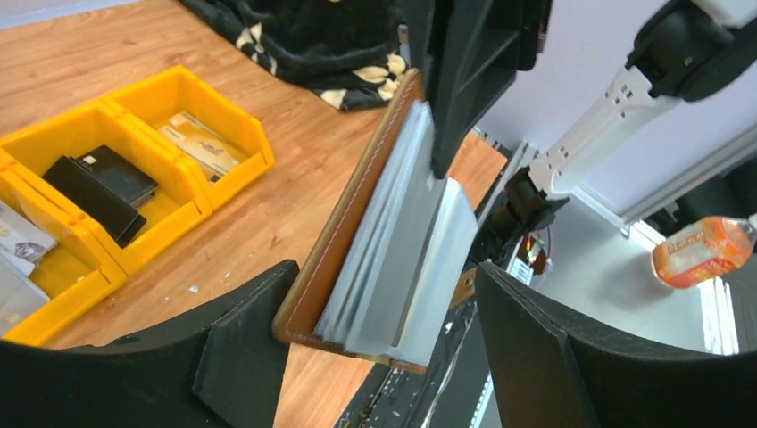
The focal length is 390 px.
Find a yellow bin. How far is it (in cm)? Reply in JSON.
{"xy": [169, 94], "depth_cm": 53.1}
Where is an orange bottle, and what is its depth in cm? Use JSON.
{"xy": [705, 251], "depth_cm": 71.5}
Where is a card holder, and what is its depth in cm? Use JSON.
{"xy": [306, 300], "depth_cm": 11.6}
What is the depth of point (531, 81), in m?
0.822
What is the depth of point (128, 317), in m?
0.407
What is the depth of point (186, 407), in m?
0.066
